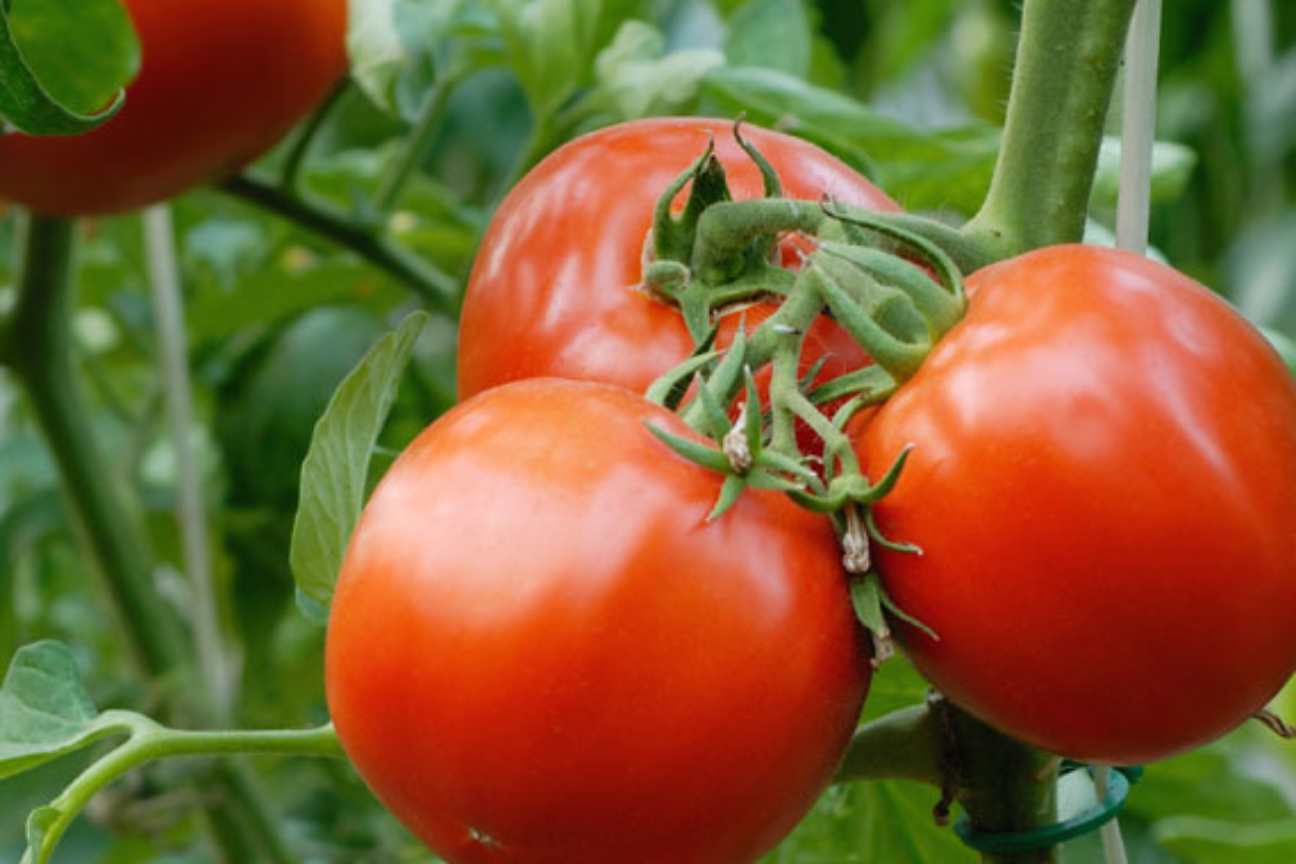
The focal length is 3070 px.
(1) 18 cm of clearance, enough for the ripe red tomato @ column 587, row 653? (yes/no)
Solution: Yes.
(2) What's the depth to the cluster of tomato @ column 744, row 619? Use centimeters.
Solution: ~42.1 cm.
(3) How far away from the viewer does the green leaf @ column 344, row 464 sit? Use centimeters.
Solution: ~47.6 cm.
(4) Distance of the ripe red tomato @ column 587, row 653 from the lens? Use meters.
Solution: ~0.416 m.
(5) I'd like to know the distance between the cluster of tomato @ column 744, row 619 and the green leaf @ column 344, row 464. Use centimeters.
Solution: ~8.7 cm.
